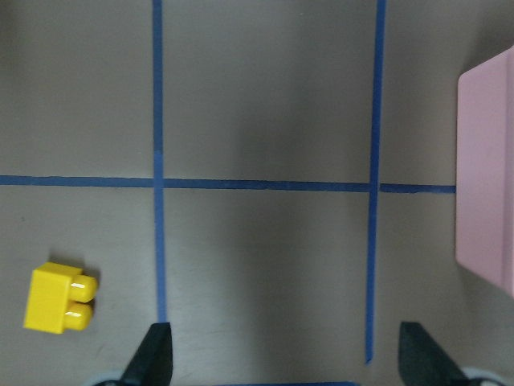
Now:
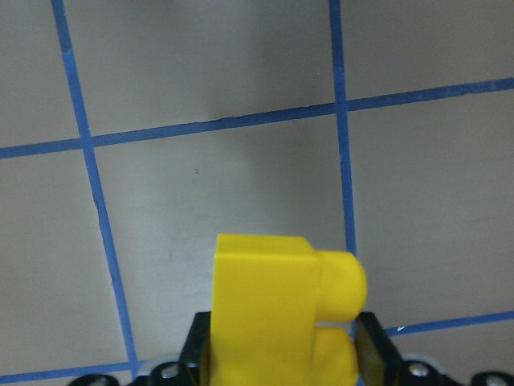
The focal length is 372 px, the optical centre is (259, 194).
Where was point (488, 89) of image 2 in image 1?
[286, 187]
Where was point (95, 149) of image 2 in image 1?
out of view
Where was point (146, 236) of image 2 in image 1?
out of view
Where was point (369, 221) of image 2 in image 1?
[176, 285]
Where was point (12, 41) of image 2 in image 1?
out of view
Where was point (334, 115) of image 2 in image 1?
[153, 188]
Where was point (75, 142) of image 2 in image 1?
out of view
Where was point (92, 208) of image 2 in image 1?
out of view
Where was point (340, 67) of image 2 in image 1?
[162, 150]
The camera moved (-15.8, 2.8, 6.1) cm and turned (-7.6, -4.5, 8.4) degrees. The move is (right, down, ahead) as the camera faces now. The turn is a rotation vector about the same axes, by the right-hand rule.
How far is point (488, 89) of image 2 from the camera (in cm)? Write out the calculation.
In image 1: (286, 187)
Lens distortion: small
With the camera's turn undone = (286, 187) rotated by (7.6, 4.5, -8.4) degrees = (311, 131)
Parallax in x = 311 - 488 = -177 px
Pixels from centre = 311 - 259 = 52 px
Depth = (focal length · move right - pixels from centre · move ahead) / parallax = (372 · (-15.8) - 52 · 6.1) / (-177) = (-5877.6 - 317.2) / (-177) = -6194.8 / (-177) = 35.0 cm
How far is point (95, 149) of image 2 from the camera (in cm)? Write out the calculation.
In image 1: out of view, so can't triangulate
Depth by eye ≈ 35.2 cm
